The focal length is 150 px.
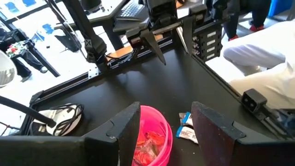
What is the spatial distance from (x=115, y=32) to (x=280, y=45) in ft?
2.708

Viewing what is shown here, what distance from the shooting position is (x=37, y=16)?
2806 millimetres

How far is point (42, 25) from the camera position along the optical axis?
2.840 meters

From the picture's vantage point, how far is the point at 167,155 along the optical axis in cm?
29.1

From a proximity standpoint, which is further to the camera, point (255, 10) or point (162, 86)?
point (255, 10)

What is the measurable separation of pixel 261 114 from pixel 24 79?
10.810 ft

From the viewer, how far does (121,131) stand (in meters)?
0.065

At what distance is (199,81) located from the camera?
1.693 feet

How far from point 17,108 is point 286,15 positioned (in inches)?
102.03

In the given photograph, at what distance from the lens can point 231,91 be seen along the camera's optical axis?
0.451m

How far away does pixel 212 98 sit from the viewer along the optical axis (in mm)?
457

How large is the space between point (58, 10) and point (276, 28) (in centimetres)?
120.3

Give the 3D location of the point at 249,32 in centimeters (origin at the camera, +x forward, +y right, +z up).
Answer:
(168.2, 114.7, 58.8)

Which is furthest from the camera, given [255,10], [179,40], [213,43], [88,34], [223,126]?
[255,10]

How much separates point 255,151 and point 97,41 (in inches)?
24.90

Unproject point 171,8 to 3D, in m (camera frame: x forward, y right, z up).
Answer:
(0.316, 0.049, 0.163)

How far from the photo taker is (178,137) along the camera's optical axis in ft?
1.318

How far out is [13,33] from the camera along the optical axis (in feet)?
5.757

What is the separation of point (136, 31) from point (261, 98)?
334 millimetres

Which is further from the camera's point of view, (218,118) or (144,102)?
(144,102)

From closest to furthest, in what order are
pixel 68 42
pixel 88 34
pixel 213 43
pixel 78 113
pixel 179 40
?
pixel 78 113
pixel 88 34
pixel 179 40
pixel 213 43
pixel 68 42

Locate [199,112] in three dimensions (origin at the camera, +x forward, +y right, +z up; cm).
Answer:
(9.0, 3.0, -1.7)

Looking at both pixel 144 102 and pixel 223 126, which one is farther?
pixel 144 102
